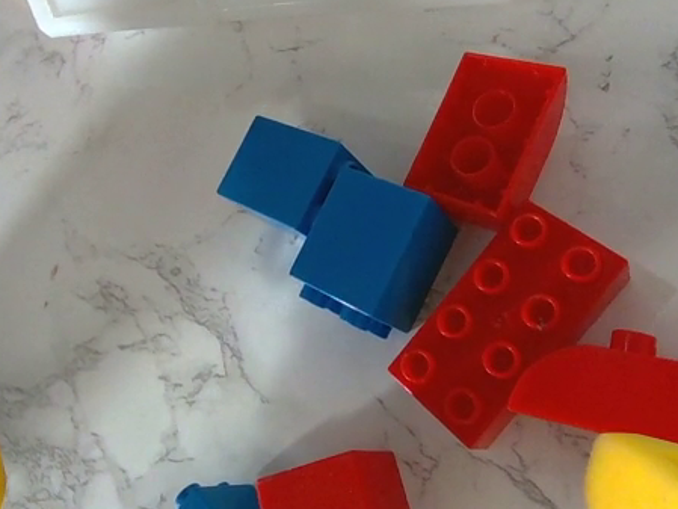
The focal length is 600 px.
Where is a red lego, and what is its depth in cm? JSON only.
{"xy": [544, 280], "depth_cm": 15.7}
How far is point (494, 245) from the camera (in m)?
0.166
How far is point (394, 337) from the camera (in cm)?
19.4
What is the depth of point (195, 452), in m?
0.219
